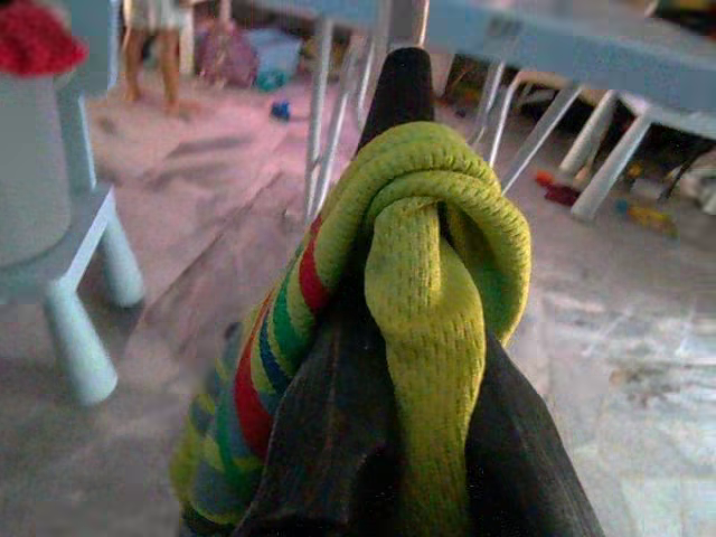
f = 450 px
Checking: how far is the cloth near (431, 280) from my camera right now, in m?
roughly 0.060m
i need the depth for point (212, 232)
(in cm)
roughly 120.5cm
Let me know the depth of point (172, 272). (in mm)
roughly 1067mm
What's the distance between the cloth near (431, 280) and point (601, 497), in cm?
roughly 99.3cm
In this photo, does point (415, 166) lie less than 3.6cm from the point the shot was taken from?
nope
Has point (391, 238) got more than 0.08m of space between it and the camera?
nope
